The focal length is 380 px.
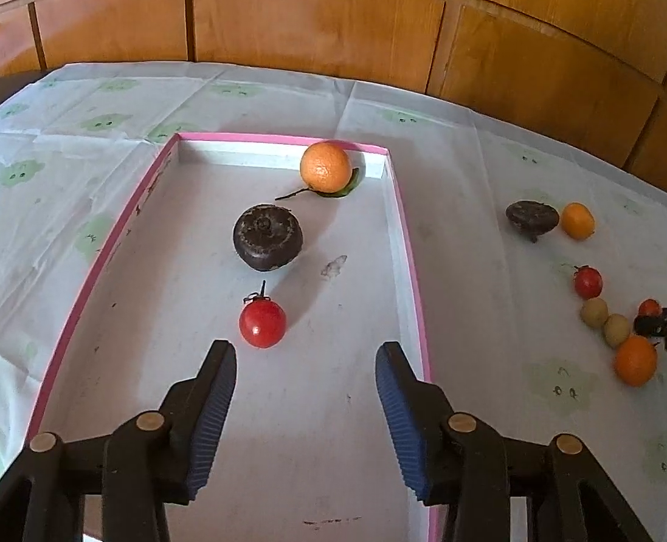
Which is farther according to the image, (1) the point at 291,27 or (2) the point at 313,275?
(1) the point at 291,27

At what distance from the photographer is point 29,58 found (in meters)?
0.486

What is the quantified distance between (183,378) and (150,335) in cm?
3.5

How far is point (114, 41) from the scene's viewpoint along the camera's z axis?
0.470 m

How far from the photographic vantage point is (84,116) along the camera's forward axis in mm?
354

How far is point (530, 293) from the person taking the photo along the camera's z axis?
10.41 inches

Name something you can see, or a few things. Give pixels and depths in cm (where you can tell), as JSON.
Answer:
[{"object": "bench", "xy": [489, 192], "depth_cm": 34.0}, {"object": "red tomato", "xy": [262, 323], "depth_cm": 18.8}, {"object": "dark fruit", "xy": [269, 236], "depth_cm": 22.5}, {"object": "pink-rimmed tray", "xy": [404, 217]}]

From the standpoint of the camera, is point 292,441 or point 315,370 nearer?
point 292,441

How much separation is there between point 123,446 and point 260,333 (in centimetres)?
12.5

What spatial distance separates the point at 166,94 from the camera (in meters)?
0.392

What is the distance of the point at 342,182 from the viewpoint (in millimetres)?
279

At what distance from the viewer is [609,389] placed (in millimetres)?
215

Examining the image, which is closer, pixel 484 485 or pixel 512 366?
pixel 484 485

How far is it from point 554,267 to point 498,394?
0.493 feet

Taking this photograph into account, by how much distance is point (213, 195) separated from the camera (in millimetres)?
278

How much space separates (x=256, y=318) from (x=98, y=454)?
0.125 m

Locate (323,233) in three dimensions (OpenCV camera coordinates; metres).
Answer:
(-0.007, -0.027, 0.266)

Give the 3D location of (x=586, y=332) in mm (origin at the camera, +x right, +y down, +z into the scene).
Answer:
(204, 51, 248)
